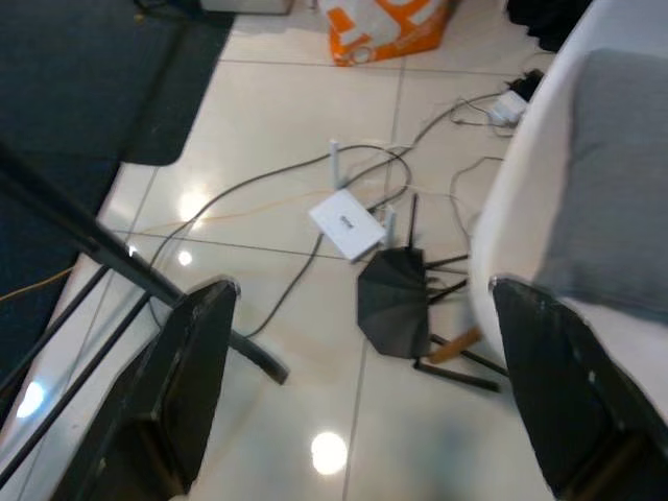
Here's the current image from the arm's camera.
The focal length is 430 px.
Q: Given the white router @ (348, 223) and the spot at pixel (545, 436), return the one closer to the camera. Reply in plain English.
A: Comparing how far the white router @ (348, 223) and the spot at pixel (545, 436) are from the camera, the nearer is the spot at pixel (545, 436).
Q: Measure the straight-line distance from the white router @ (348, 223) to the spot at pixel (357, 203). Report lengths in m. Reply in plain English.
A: The Euclidean distance from the white router @ (348, 223) to the spot at pixel (357, 203) measures 0.056m.
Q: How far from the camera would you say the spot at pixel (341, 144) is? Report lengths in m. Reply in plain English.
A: Along the camera's viewing axis, the spot at pixel (341, 144) is 1.066m out.
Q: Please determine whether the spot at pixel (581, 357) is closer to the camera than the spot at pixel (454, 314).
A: yes
